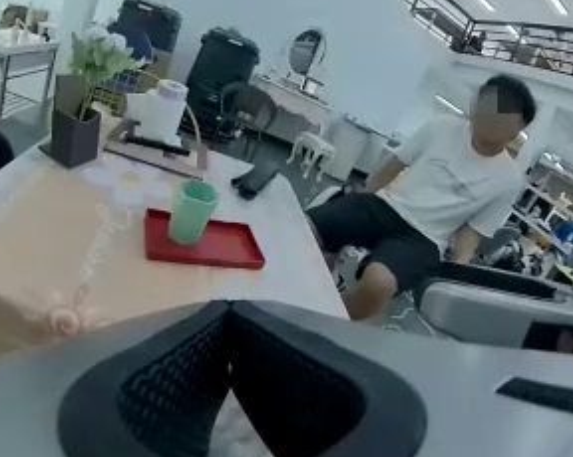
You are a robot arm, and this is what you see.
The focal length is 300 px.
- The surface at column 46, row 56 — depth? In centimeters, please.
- about 153.0 cm
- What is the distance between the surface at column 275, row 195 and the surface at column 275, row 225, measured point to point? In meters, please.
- about 0.139 m
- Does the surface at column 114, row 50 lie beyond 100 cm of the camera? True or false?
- false
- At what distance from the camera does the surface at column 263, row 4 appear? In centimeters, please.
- about 257.5 cm
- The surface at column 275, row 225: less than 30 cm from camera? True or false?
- false
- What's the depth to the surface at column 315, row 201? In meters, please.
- about 1.937 m
